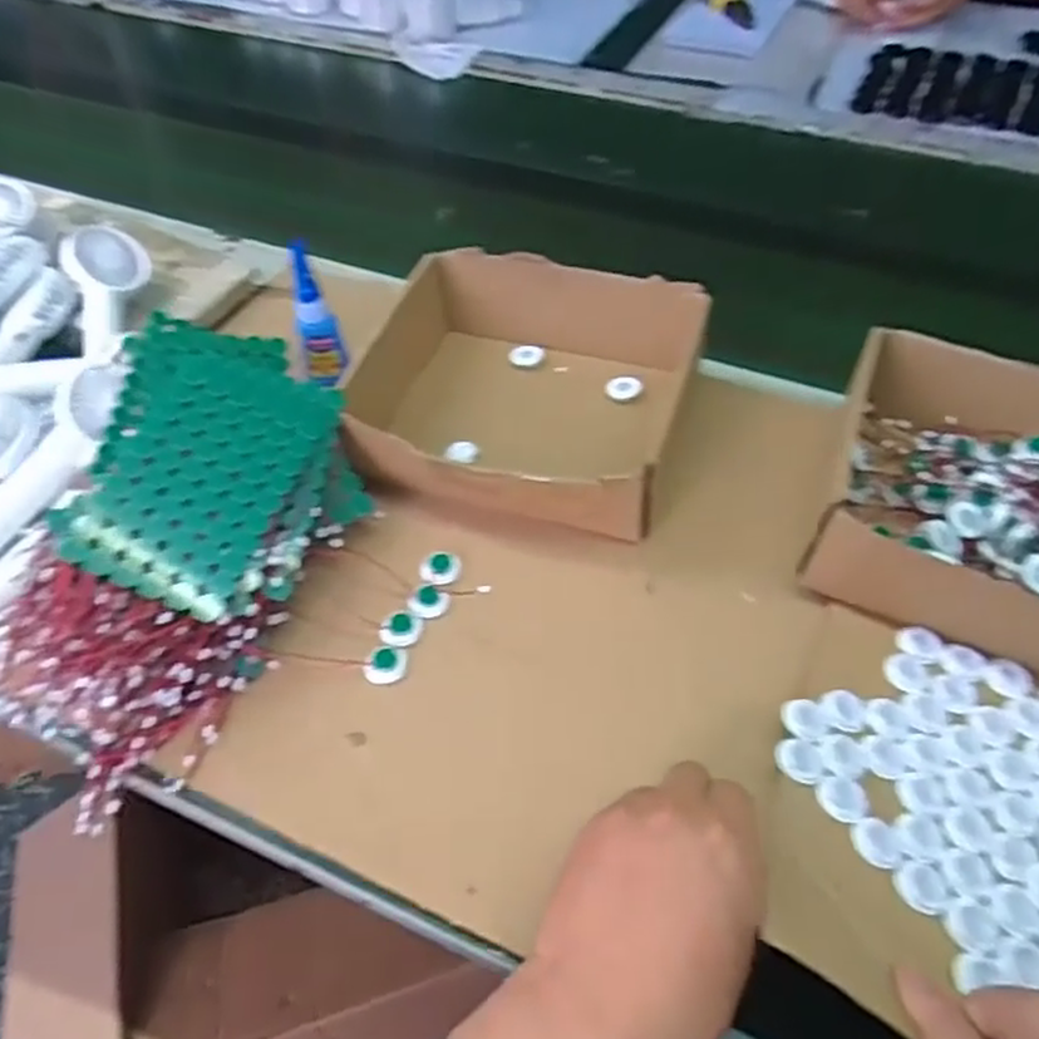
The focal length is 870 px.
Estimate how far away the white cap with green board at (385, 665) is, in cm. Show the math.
Opposite edges: (362, 667), (407, 667)
Physical span ≈ 2.5 cm
Span in pixels = 407 - 362 = 45 px
Depth = focal length * physical span / span in pixels = 870 * 2.5 / 45 = 48.3 cm
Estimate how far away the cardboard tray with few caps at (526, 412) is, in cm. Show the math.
Opposite edges: (360, 357), (676, 419)
Physical span ≈ 21.7 cm
Span in pixels = sqrt((676 - 360)^2 + (419 - 357)^2) = 322 px
Depth = focal length * physical span / span in pixels = 870 * 21.7 / 322 = 58.6 cm
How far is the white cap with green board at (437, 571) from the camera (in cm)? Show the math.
Opposite edges: (419, 569), (461, 569)
Physical span ≈ 2.6 cm
Span in pixels = 461 - 419 = 42 px
Depth = focal length * physical span / span in pixels = 870 * 2.6 / 42 = 53.9 cm
